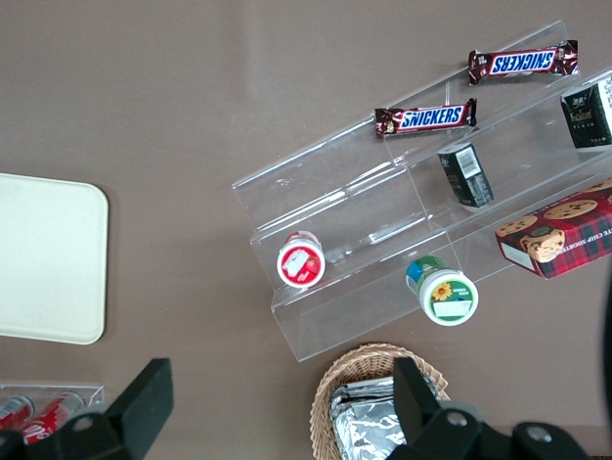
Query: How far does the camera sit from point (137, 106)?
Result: 0.555 meters
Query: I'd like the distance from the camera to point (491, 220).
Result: 0.537 meters
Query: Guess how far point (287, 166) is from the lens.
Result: 0.559 meters
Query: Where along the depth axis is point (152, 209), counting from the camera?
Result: 0.582 meters
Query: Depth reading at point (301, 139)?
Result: 0.553 meters
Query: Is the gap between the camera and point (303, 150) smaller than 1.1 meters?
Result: yes
